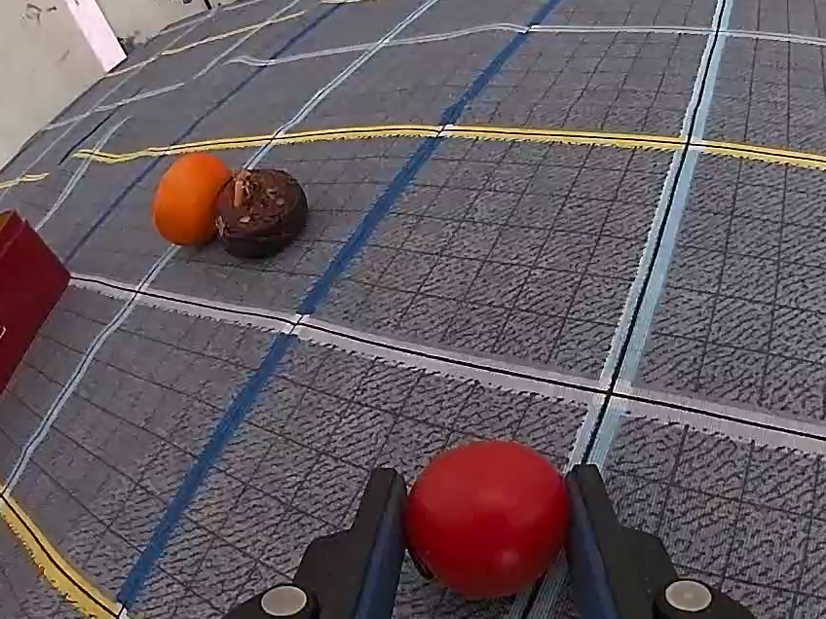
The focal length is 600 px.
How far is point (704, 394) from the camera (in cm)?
13.6
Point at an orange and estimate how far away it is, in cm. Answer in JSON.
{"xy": [192, 182], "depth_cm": 21.7}
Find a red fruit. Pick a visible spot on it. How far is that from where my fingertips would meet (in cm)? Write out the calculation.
Where the fingertips would meet: at (491, 499), depth ~ 12.9 cm
Red fruit: at (489, 507), depth ~ 10.2 cm
Ahead = object depth - fingertip depth = 10.2 - 12.9 = -2.7 cm
Right of the fingertips ~ -0.1 cm
Down from the fingertips ~ -0.6 cm
Straight-line distance = sqrt(ahead**2 + right**2 + down**2) = sqrt((-2.7)**2 + (-0.1)**2 + (-0.6)**2) = 2.8 cm
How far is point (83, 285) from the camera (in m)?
0.25
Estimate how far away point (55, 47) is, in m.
1.33
